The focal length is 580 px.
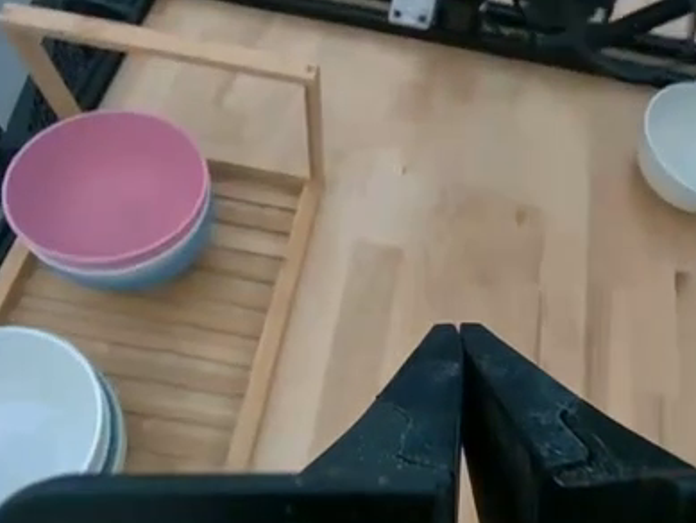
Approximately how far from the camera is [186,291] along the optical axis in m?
0.55

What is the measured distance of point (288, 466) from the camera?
1.608 ft

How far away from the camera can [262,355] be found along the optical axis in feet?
1.68

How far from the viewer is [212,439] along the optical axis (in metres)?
0.49

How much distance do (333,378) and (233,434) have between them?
9.4 cm

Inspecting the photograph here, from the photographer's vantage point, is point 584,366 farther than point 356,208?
No

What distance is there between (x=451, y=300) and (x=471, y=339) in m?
0.47

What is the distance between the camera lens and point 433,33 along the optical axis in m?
0.69

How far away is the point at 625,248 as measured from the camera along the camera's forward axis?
579 mm

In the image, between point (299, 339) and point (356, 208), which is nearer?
point (299, 339)

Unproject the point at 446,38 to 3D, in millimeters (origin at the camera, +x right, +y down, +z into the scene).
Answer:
(120, -271, 688)

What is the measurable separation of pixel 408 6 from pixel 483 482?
69.0cm

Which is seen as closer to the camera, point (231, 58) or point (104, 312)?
point (231, 58)

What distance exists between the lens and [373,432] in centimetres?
6.5

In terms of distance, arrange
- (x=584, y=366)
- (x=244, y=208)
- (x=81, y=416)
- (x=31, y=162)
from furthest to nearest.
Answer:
(x=244, y=208)
(x=584, y=366)
(x=31, y=162)
(x=81, y=416)

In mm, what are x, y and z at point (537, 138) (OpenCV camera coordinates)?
(217, -140, 637)

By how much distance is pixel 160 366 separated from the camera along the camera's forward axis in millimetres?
519

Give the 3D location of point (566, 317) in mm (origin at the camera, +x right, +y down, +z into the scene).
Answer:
(213, 55, 546)

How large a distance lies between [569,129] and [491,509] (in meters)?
0.64

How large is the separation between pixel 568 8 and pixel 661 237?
1.023 ft

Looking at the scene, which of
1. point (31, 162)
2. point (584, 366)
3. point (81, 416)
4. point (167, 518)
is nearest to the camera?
point (167, 518)

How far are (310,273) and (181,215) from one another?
0.440 feet

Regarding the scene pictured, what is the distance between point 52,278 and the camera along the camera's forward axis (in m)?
0.56
